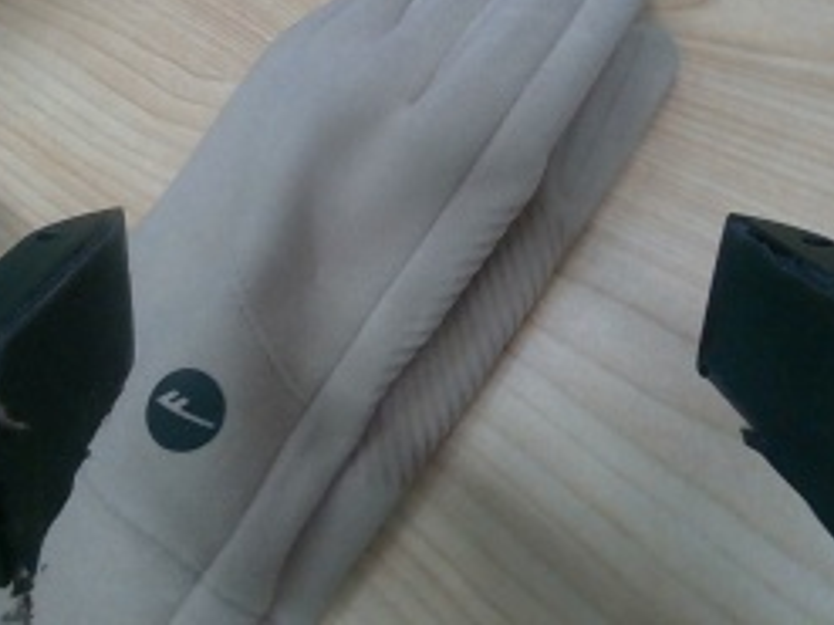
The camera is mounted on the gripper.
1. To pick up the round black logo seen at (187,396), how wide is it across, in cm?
around 1.4 cm
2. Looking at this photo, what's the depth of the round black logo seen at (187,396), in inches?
around 5.2 in
